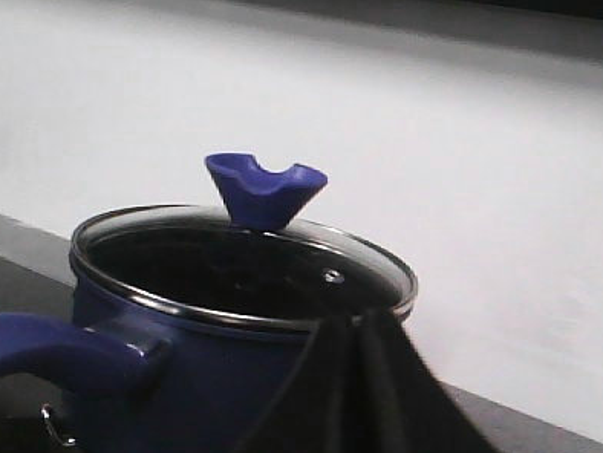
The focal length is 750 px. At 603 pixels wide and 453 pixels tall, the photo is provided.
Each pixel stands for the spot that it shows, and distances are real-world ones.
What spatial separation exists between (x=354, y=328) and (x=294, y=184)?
25.4 centimetres

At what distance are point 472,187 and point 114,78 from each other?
1.303 ft

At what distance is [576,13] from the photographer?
0.48m

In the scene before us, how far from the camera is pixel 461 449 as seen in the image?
0.08 m

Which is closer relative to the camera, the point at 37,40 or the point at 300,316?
the point at 300,316

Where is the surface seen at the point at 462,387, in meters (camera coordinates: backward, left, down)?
(-0.635, -0.136, 0.135)

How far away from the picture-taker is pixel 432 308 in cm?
63.7

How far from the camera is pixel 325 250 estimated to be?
39.4 centimetres

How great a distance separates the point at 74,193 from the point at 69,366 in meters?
0.60

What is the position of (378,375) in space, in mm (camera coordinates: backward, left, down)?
(-92, -9, 18)

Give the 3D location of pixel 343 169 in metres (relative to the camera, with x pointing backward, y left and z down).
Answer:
(-0.659, -0.037, -0.051)

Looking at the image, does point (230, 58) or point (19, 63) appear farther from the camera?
point (19, 63)

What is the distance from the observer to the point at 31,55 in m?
0.84

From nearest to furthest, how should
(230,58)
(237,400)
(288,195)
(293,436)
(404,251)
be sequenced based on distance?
(293,436)
(237,400)
(288,195)
(404,251)
(230,58)

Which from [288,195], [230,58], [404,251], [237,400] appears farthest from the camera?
[230,58]

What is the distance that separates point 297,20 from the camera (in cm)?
66.1

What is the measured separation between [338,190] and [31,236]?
36.8 cm

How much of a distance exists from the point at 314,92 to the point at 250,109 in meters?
0.07

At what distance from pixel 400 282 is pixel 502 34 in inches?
11.05

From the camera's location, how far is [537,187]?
0.57 meters

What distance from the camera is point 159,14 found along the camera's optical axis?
2.428ft

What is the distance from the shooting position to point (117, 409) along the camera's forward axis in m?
0.32

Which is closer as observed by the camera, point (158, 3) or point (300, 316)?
point (300, 316)
